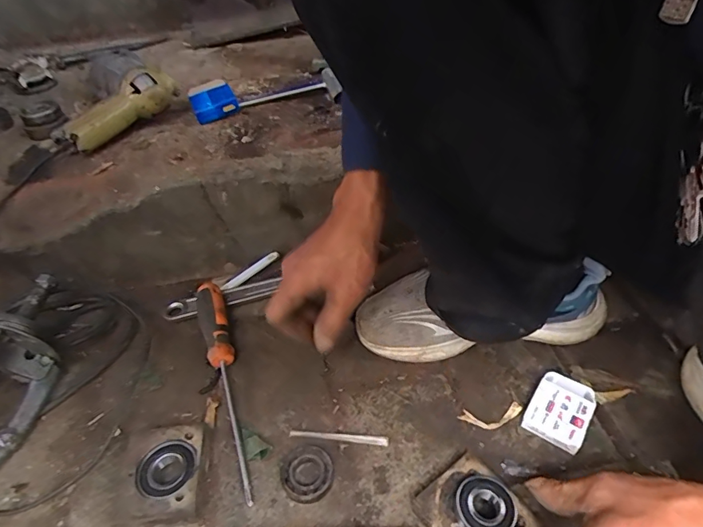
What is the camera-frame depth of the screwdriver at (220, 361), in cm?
46.7
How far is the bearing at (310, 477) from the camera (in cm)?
40.0
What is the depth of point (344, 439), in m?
0.426
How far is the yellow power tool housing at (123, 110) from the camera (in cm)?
54.2
